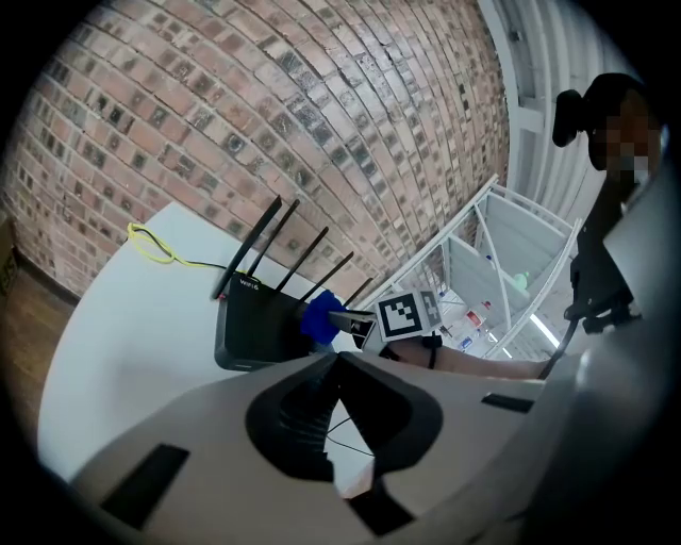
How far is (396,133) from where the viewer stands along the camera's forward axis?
1.417 feet

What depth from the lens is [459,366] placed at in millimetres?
177

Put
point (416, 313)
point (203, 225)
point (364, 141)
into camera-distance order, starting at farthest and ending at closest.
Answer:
point (364, 141), point (203, 225), point (416, 313)

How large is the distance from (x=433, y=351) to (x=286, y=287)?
43.5 cm

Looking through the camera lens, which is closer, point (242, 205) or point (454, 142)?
point (242, 205)

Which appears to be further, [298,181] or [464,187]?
[464,187]

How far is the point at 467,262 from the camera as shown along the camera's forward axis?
32.95 inches

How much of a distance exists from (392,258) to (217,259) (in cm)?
76.8

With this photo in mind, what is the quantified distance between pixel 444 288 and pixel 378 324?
1.698m

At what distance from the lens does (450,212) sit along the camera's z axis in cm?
81.8

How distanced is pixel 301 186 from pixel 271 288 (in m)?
0.310

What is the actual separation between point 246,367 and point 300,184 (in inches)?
18.34

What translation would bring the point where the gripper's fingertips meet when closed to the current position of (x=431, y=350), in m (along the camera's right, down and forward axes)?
(0.124, 0.064, 0.088)

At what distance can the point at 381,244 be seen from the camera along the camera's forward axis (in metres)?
0.737

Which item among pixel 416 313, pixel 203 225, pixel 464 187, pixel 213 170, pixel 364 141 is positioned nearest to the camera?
pixel 416 313

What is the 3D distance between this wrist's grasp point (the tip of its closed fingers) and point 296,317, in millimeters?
265

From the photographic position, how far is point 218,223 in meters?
0.395

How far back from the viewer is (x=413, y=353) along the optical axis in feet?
0.682

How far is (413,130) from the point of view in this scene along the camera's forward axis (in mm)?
441

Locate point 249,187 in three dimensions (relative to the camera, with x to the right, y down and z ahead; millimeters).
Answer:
(-251, -227, 380)

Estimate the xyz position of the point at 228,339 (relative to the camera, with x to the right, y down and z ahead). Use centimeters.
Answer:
(-15.4, 9.6, 18.3)

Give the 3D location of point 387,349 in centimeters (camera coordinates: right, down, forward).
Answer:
(7.5, 12.6, 23.0)

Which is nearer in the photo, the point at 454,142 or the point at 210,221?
the point at 210,221

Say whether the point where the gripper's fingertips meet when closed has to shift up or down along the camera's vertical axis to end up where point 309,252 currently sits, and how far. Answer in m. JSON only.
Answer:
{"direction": "up", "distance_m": 0.092}

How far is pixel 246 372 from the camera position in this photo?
20.2 centimetres

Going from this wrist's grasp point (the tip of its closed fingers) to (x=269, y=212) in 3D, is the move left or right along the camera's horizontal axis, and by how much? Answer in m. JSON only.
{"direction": "left", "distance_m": 0.106}

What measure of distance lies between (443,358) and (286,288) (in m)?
0.445
